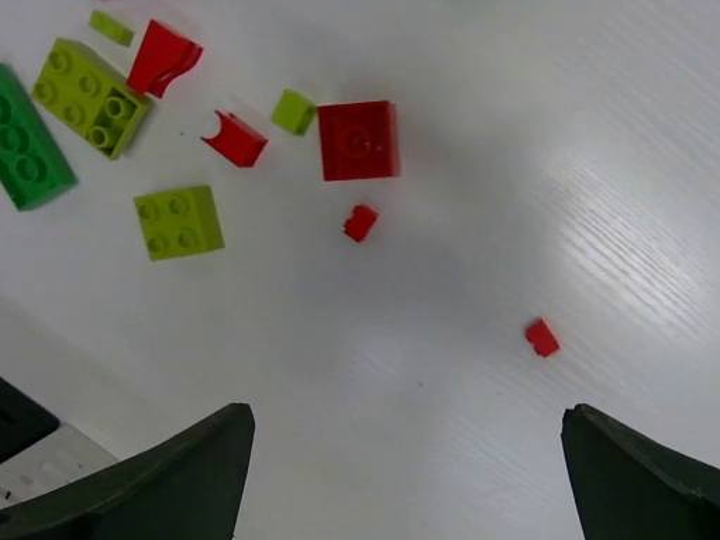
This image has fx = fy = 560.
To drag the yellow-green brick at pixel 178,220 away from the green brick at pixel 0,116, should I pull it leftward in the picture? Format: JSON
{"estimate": "no"}
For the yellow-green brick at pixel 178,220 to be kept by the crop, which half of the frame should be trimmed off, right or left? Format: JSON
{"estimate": "right"}
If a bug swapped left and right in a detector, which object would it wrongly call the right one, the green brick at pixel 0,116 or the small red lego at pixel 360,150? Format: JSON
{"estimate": "the green brick"}
